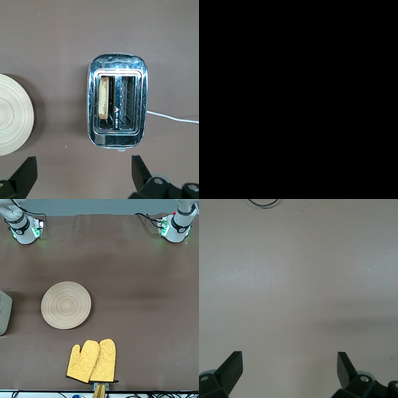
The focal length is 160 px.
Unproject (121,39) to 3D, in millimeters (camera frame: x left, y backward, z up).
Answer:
(-80, -569, 213)

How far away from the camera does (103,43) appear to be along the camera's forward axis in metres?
0.569

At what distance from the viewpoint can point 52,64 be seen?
1.882 feet

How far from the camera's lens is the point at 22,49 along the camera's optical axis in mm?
567

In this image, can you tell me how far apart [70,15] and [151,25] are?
11.20 inches

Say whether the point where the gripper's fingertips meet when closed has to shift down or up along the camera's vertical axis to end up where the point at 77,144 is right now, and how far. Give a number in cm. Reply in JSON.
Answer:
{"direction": "down", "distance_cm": 10.9}

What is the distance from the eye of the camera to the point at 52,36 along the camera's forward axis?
0.563 m

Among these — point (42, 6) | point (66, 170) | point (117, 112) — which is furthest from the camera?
point (66, 170)

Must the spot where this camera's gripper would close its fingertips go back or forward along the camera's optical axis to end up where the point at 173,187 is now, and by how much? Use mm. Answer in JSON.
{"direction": "back", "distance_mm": 57}

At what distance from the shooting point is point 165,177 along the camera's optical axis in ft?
2.069

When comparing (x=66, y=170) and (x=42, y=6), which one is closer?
(x=42, y=6)

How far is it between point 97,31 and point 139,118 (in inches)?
13.35

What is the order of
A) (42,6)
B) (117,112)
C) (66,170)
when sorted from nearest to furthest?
(117,112) → (42,6) → (66,170)

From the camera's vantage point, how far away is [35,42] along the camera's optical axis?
564 mm

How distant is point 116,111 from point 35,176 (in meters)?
0.287

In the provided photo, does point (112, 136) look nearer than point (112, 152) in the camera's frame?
Yes

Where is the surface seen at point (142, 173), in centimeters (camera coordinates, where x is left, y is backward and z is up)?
(-3.1, -11.7, -5.4)

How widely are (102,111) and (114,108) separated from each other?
0.043m

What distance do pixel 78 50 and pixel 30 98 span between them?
251 mm

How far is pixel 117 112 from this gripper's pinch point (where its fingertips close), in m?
0.258

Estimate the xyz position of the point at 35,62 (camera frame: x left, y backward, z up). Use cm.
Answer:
(23.2, -57.2, 13.4)

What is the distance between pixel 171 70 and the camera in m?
0.586

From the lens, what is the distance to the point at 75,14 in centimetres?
55.7

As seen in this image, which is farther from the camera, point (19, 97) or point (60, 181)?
point (60, 181)

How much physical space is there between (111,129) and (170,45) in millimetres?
385

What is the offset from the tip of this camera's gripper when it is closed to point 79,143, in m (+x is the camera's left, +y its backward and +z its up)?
(0.060, -0.444, -0.106)

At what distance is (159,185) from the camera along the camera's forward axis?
10.1 cm
